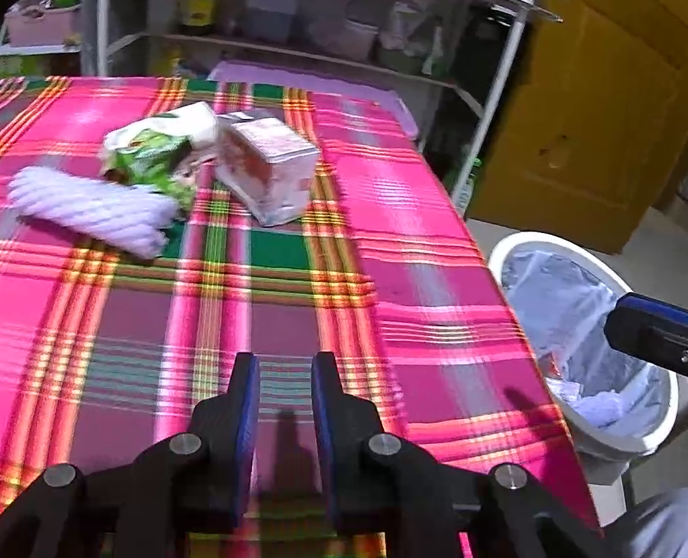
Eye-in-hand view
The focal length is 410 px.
What's the distance to the surface at (x=413, y=295) from the camera position? Reply in plain English.
As far as I can tell, the surface at (x=413, y=295) is 24.8 centimetres from the camera.
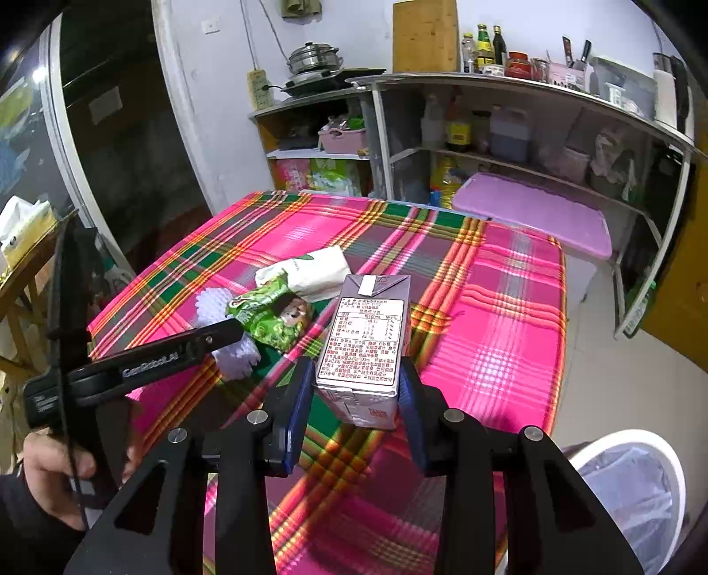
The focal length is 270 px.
What's the distance to the surface at (x=405, y=380) from the camera position? Reply in plain English.
As far as I can tell, the surface at (x=405, y=380) is 10.0 centimetres from the camera.
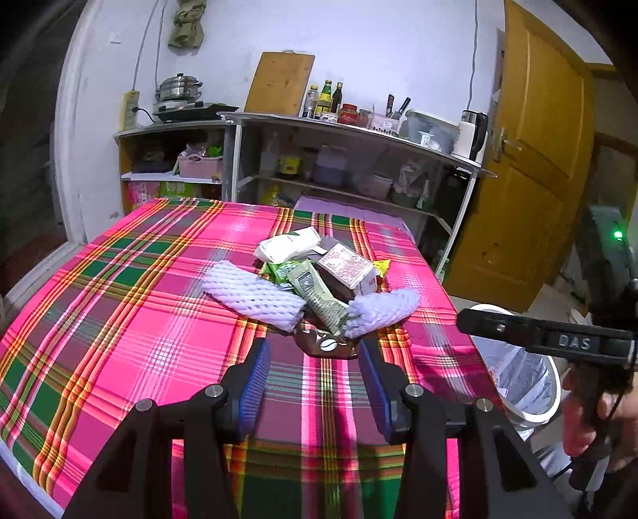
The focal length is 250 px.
What's the distance to the surface at (x=199, y=384) from the camera position? Reply in plain English.
As far as I can tell, the surface at (x=199, y=384) is 16.4 centimetres from the camera.
